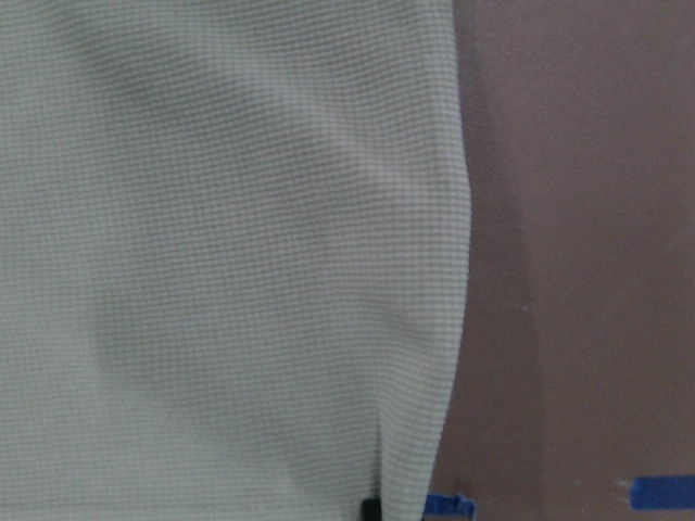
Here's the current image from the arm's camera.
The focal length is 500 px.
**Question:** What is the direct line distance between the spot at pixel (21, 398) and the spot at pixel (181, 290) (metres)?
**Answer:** Somewhere around 0.064 m.

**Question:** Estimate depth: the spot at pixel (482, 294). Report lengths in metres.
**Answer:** Somewhere near 0.148 m.

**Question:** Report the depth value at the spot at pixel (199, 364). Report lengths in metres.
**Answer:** Around 0.152 m.

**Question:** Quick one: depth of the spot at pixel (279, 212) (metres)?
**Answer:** 0.149 m.

